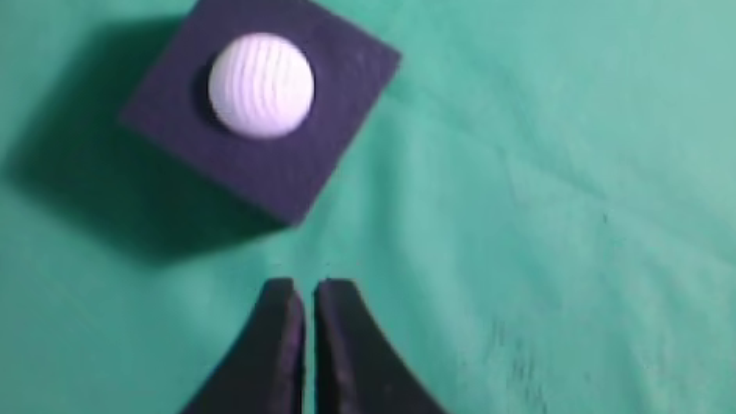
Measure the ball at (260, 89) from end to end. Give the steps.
Physical size ≈ 4.1 cm
Edges: (260, 33), (260, 138)
Size in the image = 138 − 33 = 105 px
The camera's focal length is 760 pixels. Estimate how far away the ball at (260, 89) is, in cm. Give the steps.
Distance from the camera = focal length × physical size / size in the image = 760 × 4.1 / 105 = 29.7 cm
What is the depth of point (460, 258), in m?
0.367
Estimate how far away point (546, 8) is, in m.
0.383
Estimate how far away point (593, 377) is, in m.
0.357
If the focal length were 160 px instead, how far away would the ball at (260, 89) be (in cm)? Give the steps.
Distance from the camera = focal length × physical size / size in the image = 160 × 4.1 / 105 = 6.2 cm
